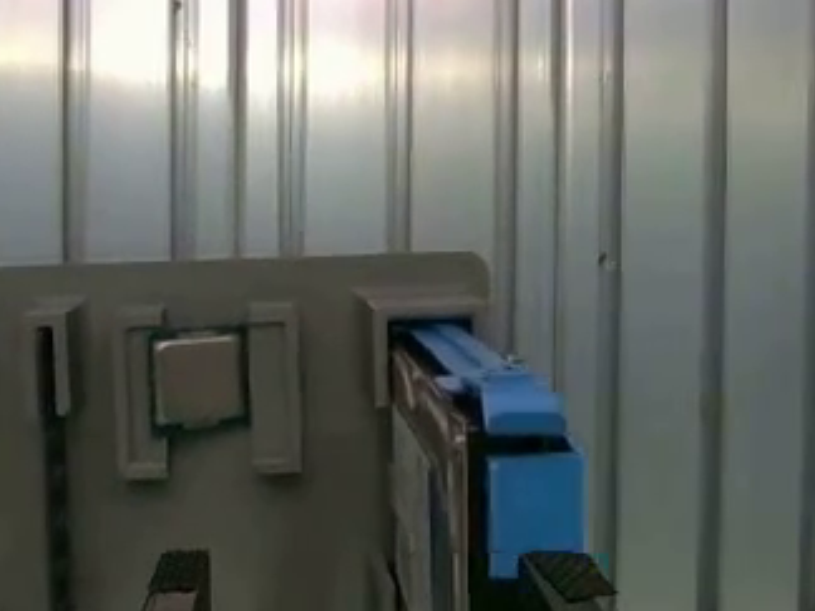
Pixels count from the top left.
Prompt: how far away is the chip at column 202, row 380 from the camera in this shot
Response: 352 millimetres.

Prompt: Estimate the chip at column 202, row 380's real width, not how big it looks in the image.
Response: 31 millimetres.

